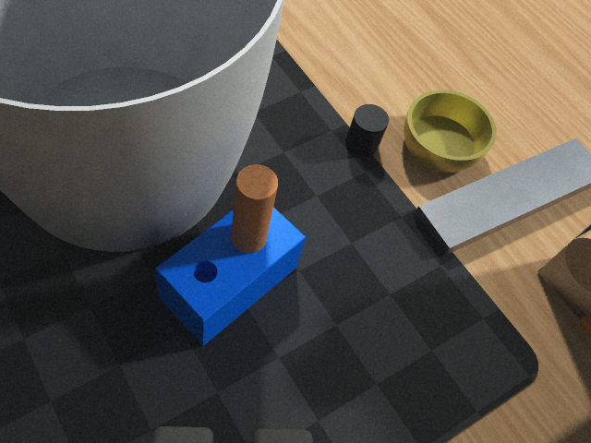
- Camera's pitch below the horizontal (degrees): 59°
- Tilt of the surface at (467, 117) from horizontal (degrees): 75°
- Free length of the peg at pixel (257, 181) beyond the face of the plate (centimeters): 5.4 cm
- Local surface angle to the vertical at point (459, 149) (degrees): 90°
